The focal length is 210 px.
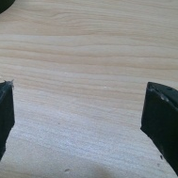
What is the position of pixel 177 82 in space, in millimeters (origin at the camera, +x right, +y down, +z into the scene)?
(74, -6, 184)

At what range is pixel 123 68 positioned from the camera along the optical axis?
183 millimetres

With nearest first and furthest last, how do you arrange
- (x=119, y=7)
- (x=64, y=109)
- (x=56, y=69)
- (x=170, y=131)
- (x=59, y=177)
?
(x=170, y=131)
(x=59, y=177)
(x=64, y=109)
(x=56, y=69)
(x=119, y=7)

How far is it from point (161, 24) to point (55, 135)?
0.176m

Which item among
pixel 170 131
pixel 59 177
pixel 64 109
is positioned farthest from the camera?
pixel 64 109

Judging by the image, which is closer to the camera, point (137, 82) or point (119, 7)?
point (137, 82)

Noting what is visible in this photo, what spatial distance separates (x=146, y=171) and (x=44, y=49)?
0.410 feet

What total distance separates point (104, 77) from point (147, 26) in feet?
0.313

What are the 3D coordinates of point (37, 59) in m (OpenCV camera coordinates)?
(-0.045, -0.025, 0.171)

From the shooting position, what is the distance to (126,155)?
13.5 cm

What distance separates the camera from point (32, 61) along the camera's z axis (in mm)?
169

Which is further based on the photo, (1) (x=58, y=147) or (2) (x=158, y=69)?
(2) (x=158, y=69)

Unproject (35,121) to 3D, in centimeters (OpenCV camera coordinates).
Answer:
(-3.7, 2.2, 13.6)

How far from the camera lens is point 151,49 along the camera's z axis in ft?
0.676

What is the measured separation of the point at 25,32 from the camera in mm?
190

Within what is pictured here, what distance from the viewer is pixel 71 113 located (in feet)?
0.477

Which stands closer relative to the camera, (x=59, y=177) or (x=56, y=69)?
(x=59, y=177)

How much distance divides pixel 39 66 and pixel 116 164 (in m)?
0.095

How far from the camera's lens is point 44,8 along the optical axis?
0.721ft

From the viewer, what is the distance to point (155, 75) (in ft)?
0.604

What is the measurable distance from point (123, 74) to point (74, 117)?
62mm

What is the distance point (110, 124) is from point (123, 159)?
0.025m

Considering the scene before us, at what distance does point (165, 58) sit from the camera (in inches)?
7.91
